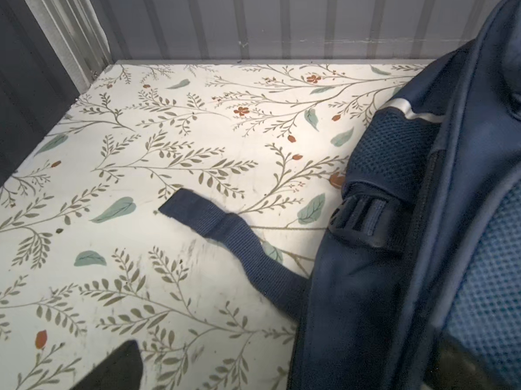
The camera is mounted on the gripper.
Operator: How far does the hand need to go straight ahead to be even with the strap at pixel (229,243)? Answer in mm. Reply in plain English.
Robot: Measured along the approach axis, the fingertips are short of the strap at pixel (229,243) by 103 millimetres.
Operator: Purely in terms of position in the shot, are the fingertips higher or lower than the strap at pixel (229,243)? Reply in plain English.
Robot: The fingertips are lower in the shot.
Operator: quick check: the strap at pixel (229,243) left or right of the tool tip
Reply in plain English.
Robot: Horizontally, the strap at pixel (229,243) is offset from the gripper to the left.
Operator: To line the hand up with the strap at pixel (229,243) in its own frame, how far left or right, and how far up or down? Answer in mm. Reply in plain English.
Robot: To line the gripper up with the strap at pixel (229,243) in its own frame, it should move 37 millimetres left and 35 millimetres down.
